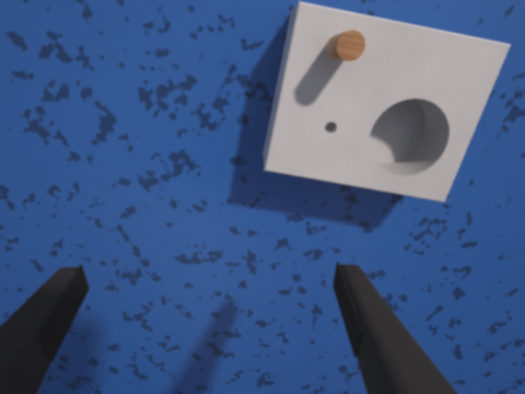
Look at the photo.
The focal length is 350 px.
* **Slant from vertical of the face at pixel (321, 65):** 90 deg
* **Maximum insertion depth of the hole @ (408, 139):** 0.8 inches
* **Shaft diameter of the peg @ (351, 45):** 0.3 inches
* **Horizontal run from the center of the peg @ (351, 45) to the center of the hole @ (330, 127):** 1.1 inches
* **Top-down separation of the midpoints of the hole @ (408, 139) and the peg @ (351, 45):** 1.7 inches
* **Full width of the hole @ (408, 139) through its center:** 1.2 inches
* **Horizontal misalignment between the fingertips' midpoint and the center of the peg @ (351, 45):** 3.1 inches
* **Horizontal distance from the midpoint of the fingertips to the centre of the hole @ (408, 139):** 3.1 inches
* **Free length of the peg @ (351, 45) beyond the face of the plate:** 0.7 inches
